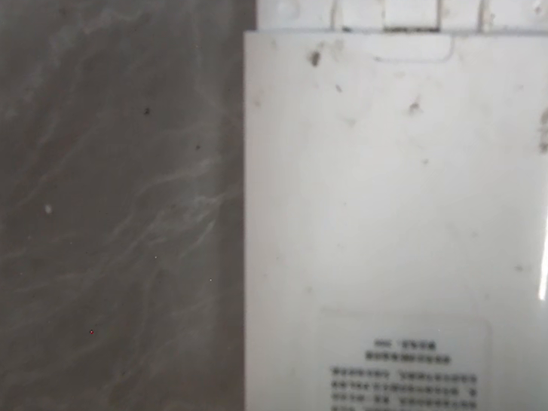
### Where along the depth axis is pixel (85, 160), counting from the camera, in mm? Number only.
123

### Where along the depth axis is pixel (448, 93), counting from the camera, in mm? Number only.
73

### Where along the depth axis is the remote control at (406, 196), counting from the camera, in mm? Number only.
78

